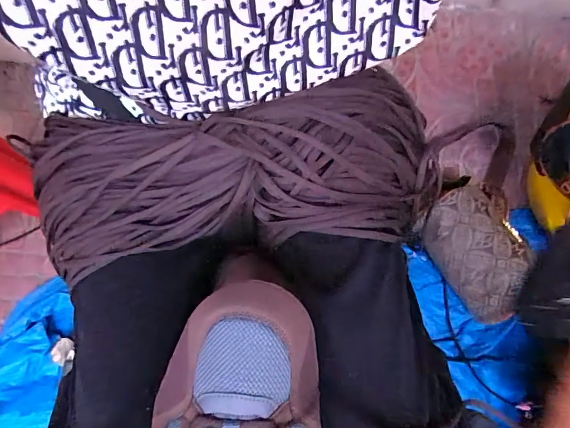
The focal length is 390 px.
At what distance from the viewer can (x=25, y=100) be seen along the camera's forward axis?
2.547 feet

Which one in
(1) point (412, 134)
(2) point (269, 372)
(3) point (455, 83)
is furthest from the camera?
(3) point (455, 83)

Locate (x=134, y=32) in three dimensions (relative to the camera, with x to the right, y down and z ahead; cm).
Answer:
(-9.3, -11.3, 24.0)

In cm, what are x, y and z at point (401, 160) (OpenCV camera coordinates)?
(10.1, -4.7, 33.4)

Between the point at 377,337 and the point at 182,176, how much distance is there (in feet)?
0.663

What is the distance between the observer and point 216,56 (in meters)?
0.245

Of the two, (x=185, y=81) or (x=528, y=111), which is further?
(x=528, y=111)

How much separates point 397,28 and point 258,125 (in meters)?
0.120

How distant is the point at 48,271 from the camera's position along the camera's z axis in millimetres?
693

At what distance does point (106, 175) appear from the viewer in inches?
12.42

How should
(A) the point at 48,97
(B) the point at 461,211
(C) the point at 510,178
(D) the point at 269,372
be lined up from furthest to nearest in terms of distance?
(C) the point at 510,178 → (B) the point at 461,211 → (A) the point at 48,97 → (D) the point at 269,372

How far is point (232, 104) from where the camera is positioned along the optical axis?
0.954ft

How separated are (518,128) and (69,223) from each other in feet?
2.679

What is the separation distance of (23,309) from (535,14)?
1.175 metres

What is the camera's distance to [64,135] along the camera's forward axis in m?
0.352

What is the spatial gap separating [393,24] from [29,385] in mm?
736

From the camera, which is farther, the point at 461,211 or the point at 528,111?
the point at 528,111

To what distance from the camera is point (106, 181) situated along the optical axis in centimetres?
31.6

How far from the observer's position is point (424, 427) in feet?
0.873

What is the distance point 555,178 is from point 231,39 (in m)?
0.583

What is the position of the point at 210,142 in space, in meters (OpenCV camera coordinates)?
(-0.057, -0.055, 0.296)

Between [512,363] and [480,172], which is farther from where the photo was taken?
[480,172]

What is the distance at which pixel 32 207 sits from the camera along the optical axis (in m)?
0.632
